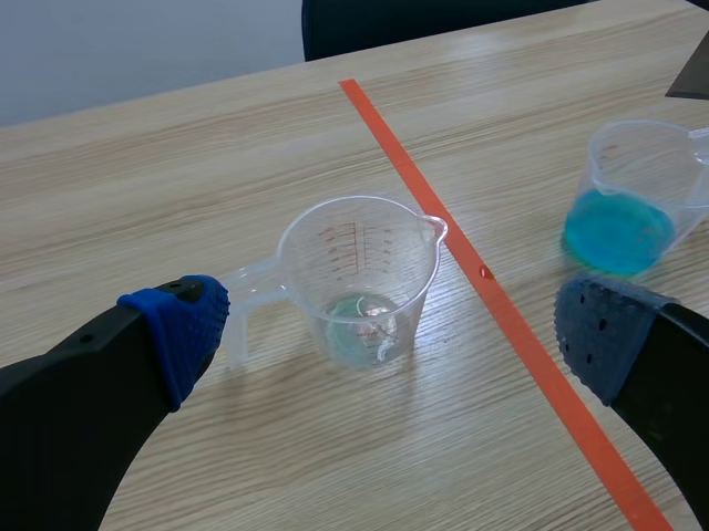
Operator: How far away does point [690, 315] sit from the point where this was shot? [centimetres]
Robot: 7.8
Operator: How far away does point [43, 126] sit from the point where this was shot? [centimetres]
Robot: 48.5
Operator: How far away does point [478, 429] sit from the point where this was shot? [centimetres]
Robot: 27.4
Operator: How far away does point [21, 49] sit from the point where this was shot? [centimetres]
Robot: 68.0
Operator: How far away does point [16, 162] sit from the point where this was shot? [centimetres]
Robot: 45.0
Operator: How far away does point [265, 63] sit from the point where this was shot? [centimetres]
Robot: 120.6
